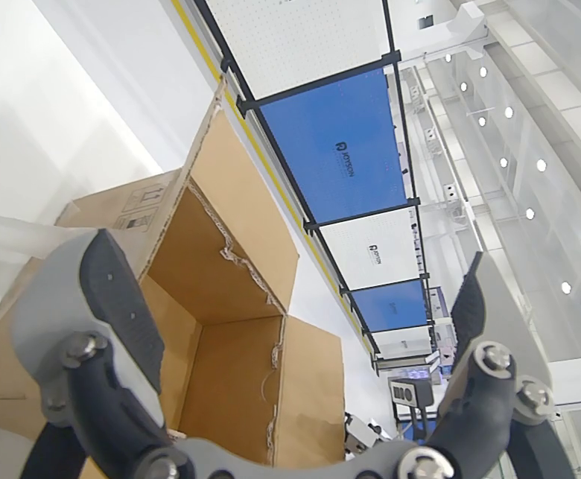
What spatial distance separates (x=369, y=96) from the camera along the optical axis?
8.416ft

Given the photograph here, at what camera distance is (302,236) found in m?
3.597

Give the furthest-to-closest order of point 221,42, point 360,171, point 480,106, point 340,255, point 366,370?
point 480,106 → point 366,370 → point 340,255 → point 360,171 → point 221,42

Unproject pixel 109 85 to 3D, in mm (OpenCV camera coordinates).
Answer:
(-723, -617, 1399)

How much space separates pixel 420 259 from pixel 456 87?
4.784 m

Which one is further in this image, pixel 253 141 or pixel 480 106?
pixel 480 106

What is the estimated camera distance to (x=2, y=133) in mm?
360

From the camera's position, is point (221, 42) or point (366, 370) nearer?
point (221, 42)

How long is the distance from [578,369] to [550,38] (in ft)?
16.449

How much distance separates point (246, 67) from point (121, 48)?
106.0cm

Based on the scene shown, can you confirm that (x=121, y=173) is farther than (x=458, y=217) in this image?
No

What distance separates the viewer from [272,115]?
270.6 centimetres

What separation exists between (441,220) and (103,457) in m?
6.794

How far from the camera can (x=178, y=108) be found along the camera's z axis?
1.852 meters

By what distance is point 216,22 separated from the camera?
2.180 m

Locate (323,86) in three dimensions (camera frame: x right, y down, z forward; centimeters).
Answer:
(23.7, -109.0, 251.8)

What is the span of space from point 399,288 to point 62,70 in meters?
4.475

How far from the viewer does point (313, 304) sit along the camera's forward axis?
11.715ft

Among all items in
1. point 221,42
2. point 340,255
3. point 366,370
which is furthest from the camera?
point 366,370

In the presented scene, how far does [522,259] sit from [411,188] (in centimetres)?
409.8

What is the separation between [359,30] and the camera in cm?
220.3

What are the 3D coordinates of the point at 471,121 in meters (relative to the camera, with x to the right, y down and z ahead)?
(3.587, -2.333, 6.914)

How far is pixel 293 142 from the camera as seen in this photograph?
2901mm
